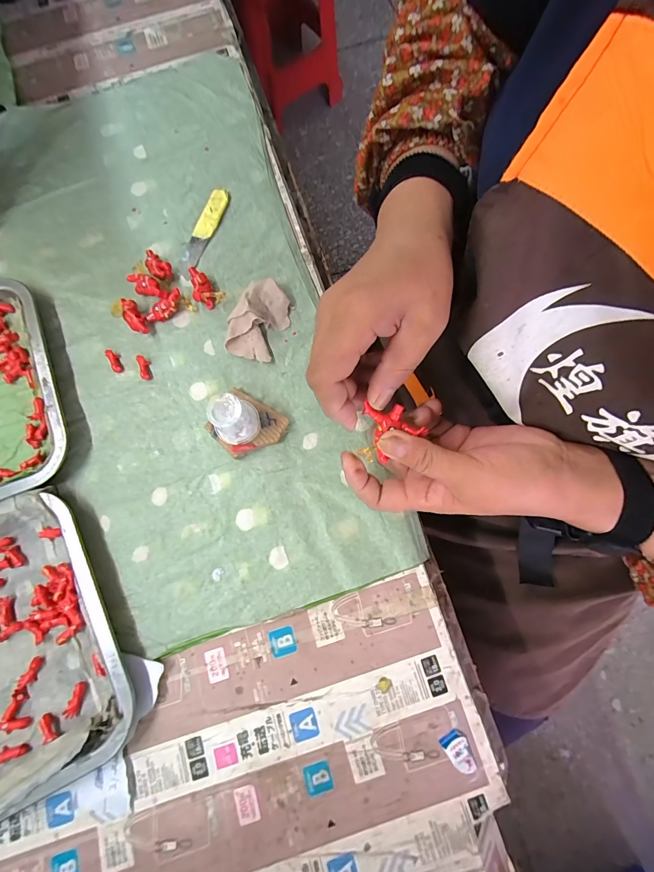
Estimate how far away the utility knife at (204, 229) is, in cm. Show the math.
Edges: (225, 190), (181, 274)
Real size parallel to the image plane ≈ 9.6 cm
Size in pixels = √((225 - 181)² + (274 - 190)²) = 95 px
Focal length ≈ 360 px
Distance from the camera = focal length · real size / size in pixels = 360 · 9.6 / 95 = 36.4 cm
